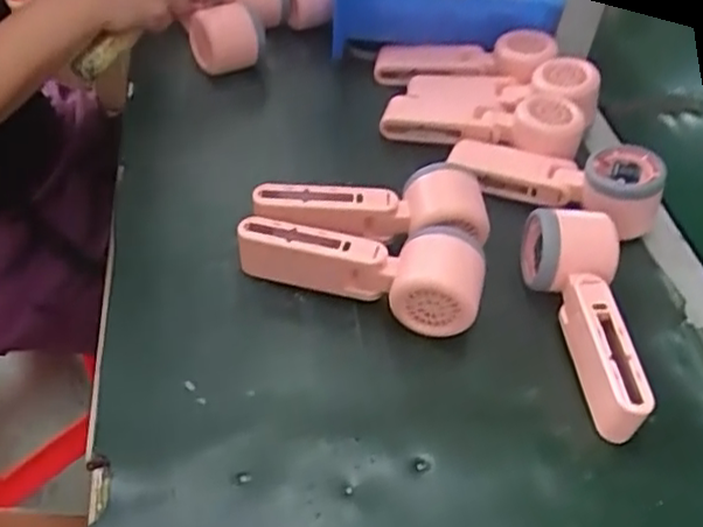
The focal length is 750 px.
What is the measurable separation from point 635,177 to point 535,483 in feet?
0.83

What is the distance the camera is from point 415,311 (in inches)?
19.48

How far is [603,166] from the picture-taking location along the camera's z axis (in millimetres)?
565

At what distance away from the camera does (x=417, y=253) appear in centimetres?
48.6

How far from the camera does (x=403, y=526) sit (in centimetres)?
42.1

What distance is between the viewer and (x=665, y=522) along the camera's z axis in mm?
430

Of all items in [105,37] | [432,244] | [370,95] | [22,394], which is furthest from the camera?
[22,394]

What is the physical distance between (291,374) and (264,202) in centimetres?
13.0

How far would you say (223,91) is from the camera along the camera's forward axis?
674 millimetres

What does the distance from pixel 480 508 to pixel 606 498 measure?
0.08 meters

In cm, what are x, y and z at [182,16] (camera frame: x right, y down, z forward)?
(-14.6, -21.3, 64.4)

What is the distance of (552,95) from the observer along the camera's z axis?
24.74 inches

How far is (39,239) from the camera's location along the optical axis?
0.72m

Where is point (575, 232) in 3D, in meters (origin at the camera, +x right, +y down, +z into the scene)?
(0.153, -0.021, 0.509)

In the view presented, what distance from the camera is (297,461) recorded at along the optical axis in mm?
442

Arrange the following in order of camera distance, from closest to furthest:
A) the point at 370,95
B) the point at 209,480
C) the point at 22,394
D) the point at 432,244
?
the point at 209,480
the point at 432,244
the point at 370,95
the point at 22,394

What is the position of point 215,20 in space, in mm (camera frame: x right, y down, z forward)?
(-123, -221, 675)

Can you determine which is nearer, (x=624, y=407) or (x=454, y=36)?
(x=624, y=407)

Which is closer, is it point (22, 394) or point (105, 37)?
point (105, 37)

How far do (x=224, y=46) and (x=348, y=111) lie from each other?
0.450 feet

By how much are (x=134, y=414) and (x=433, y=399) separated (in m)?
0.19

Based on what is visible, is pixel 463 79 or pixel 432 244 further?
pixel 463 79

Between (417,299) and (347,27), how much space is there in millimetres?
330
